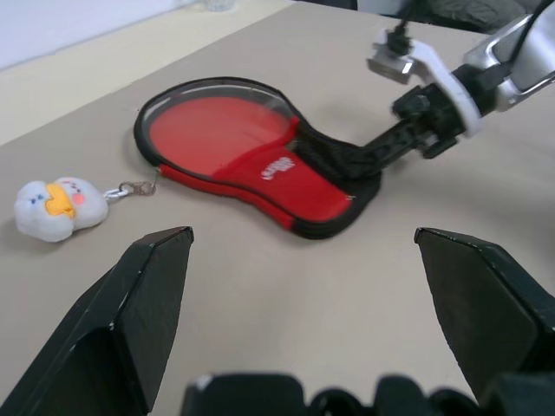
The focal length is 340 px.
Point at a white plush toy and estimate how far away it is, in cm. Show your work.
Position in the image: (50, 210)
Endpoints: (57, 179), (64, 237)
Apparent size = sqrt((64 - 57)**2 + (237 - 179)**2) = 58 px
Physical size ~ 4.6 cm
Distance = focal length * physical size / apparent size = 340 * 4.6 / 58 = 27.0 cm
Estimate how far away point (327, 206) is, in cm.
29.1
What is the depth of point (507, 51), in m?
0.252
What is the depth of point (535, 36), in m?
0.243
